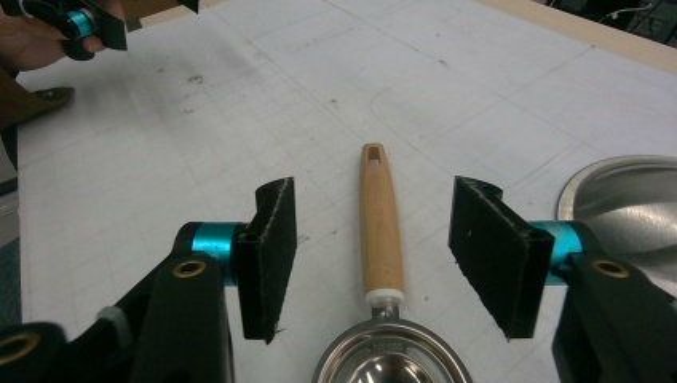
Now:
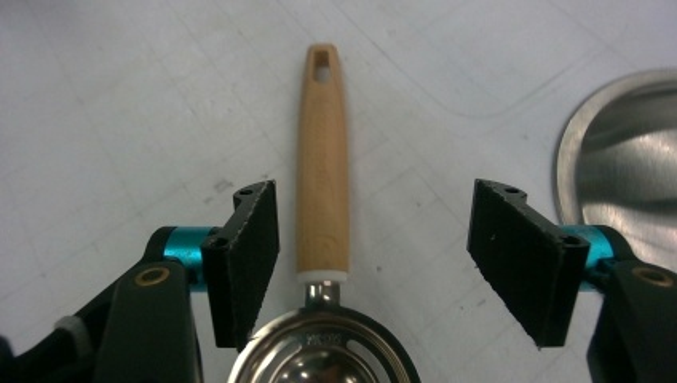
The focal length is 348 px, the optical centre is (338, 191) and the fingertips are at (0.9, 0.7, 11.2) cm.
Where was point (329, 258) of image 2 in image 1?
[390, 280]
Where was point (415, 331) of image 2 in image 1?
[461, 346]
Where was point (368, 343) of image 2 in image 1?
[425, 350]
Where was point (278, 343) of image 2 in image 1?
[352, 347]
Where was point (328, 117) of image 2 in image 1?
[382, 187]
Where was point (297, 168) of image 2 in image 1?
[361, 222]
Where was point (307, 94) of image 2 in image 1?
[365, 175]
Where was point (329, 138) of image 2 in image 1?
[384, 200]
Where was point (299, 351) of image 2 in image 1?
[368, 356]
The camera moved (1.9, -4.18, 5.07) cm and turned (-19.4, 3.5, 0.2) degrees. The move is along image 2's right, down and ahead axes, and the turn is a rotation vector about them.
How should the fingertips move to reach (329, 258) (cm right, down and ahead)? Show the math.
Same point in image 1: (390, 280)
Lens distortion: small
With the camera's turn undone = (390, 280) rotated by (19.4, -3.5, -0.2) degrees = (367, 160)
Parallax in y = 160 - 258 = -98 px
Pixels from centre = 160 - 191 = -31 px
Depth = (focal length * move down - pixels from centre * move ahead) / parallax = (348 * (-4.18) - (-31) * 5.07) / (-98) = (-1454.64 - (-157.17)) / (-98) = -1297.47 / (-98) = 13.2 cm
Right of the camera = (x - centre x) * depth / focal length = (329 - 338) * 13.2 / 348 = -0.3 cm
Down from the camera = (y - centre y) * depth / focal length = (258 - 191) * 13.2 / 348 = 2.5 cm
Offset = (right, down, depth) - fingertips = (-0.3, 2.5, 13.2) - (0.9, 0.7, 11.2) = (-1.2, 1.8, 2.0) cm
Is that point where the fingertips would close? no
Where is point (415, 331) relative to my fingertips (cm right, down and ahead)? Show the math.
Same point in image 1: (461, 346)
Lens distortion: small
With the camera's turn undone = (461, 346) rotated by (19.4, -3.5, -0.2) degrees = (429, 217)
Parallax in y = 217 - 331 = -114 px
Pixels from centre = 217 - 191 = 26 px
Depth = (focal length * move down - pixels from centre * move ahead) / parallax = (348 * (-4.18) - 26 * 5.07) / (-114) = (-1454.64 - 131.82) / (-114) = -1586.46 / (-114) = 13.9 cm
Right of the camera = (x - centre x) * depth / focal length = (415 - 338) * 13.9 / 348 = 3.1 cm
Down from the camera = (y - centre y) * depth / focal length = (331 - 191) * 13.9 / 348 = 5.6 cm
Offset = (right, down, depth) - fingertips = (3.1, 5.6, 13.9) - (0.9, 0.7, 11.2) = (2.2, 4.9, 2.7) cm
Is that point where the fingertips would close? no
